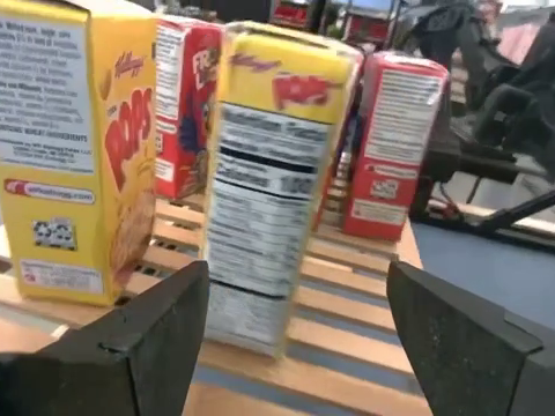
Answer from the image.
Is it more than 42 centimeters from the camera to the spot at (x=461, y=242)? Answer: Yes
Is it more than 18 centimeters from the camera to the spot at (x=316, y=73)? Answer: No
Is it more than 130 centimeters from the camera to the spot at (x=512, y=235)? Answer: No
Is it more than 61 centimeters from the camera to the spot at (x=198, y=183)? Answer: No
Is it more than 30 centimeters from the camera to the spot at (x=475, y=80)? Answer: Yes
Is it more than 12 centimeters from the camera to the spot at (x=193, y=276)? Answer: No
